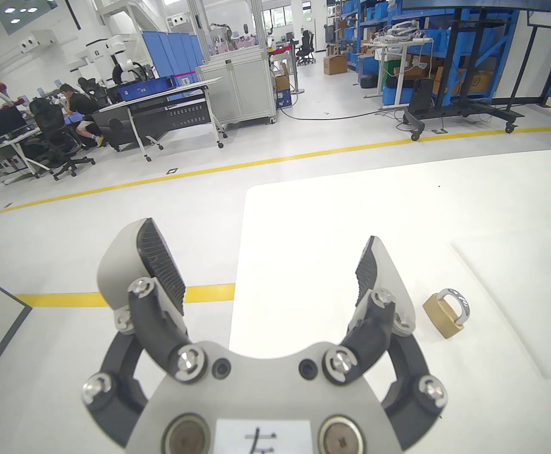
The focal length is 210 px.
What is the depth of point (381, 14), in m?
2.984
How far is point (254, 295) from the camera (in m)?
0.311
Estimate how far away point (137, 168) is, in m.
2.577
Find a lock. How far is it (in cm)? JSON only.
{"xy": [445, 316], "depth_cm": 22.2}
